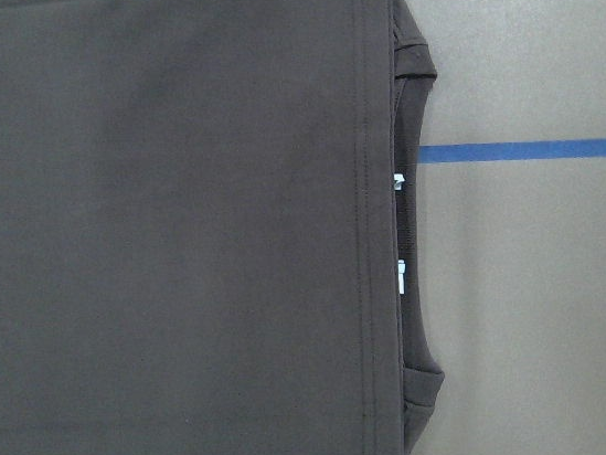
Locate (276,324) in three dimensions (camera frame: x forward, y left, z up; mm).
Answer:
(294, 15, -56)

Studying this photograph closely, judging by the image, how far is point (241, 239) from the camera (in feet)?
0.987

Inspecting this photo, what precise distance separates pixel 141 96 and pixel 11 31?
0.341 ft

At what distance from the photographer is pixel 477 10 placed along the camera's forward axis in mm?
294

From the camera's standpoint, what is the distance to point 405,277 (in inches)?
11.35

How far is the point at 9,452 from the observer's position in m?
0.312

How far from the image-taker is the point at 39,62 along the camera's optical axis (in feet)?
1.077

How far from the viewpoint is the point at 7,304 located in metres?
0.321

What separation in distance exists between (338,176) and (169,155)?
10.5 cm

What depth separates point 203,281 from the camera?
0.991 ft

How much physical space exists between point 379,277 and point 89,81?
0.718ft

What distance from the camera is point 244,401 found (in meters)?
0.294

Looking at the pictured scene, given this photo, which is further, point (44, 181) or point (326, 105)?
point (44, 181)

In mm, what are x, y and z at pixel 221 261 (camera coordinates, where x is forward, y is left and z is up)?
(301, 48, -20)

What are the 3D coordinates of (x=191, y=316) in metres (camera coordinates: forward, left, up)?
(0.301, 0.066, -0.053)

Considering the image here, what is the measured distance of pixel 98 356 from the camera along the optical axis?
1.009ft

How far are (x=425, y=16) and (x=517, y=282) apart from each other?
16.0cm

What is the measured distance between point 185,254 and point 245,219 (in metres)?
0.042

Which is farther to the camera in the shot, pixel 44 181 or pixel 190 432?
pixel 44 181

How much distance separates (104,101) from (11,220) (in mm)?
97

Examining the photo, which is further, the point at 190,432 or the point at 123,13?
the point at 123,13
